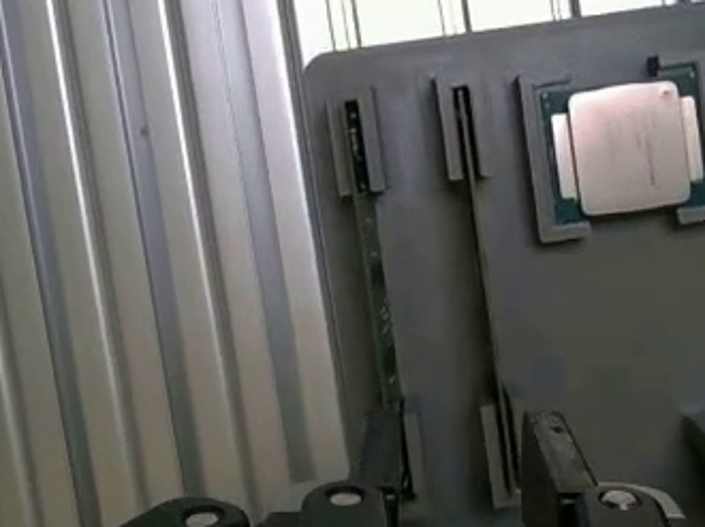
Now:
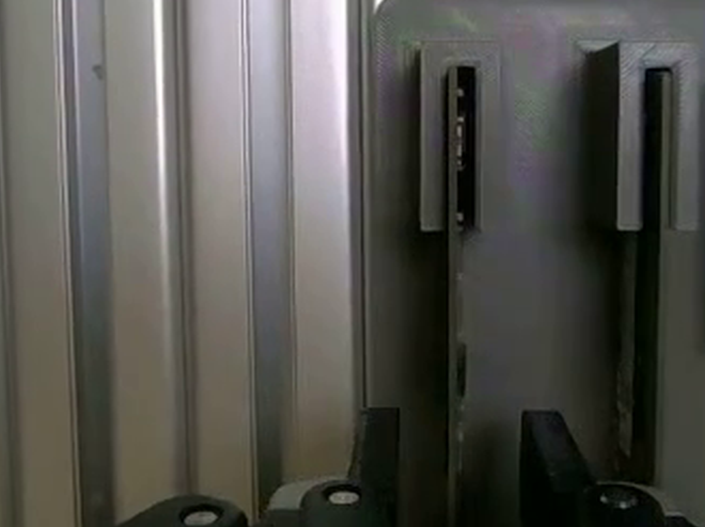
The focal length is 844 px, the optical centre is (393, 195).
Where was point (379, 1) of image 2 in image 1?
[304, 69]
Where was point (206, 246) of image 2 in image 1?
[223, 228]
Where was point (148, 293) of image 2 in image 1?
[192, 261]
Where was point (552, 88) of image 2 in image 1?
[413, 104]
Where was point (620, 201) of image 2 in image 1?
[449, 163]
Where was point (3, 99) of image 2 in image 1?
[90, 156]
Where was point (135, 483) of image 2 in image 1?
[200, 378]
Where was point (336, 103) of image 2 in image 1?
[289, 131]
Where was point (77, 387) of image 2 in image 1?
[157, 324]
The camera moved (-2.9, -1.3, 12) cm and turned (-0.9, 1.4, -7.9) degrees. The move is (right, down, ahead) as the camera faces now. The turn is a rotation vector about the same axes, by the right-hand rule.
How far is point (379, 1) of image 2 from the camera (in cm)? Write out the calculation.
In image 1: (304, 69)
Lens distortion: small
With the camera's turn undone = (304, 69) rotated by (0.9, -1.4, 7.9) degrees = (302, 43)
Disparity in x = 302 - 379 = -77 px
Pixels from centre = 302 - 393 = -91 px
Depth = (focal length * move right - pixels from centre * move ahead) / disparity = (844 * (-2.9) - (-91) * 12) / (-77) = (-2447.6 - (-1092)) / (-77) = -1355.6 / (-77) = 17.6 cm
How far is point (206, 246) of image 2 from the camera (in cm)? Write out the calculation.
In image 1: (223, 228)
Lens distortion: small
With the camera's turn undone = (223, 228) rotated by (0.9, -1.4, 7.9) degrees = (200, 190)
Disparity in y = 190 - 246 = -56 px
Pixels from centre = 190 - 195 = -5 px
Depth = (focal length * move down - pixels from centre * move ahead) / disparity = (844 * (-1.3) - (-5) * 12) / (-56) = (-1097.2 - (-60)) / (-56) = -1037.2 / (-56) = 18.5 cm
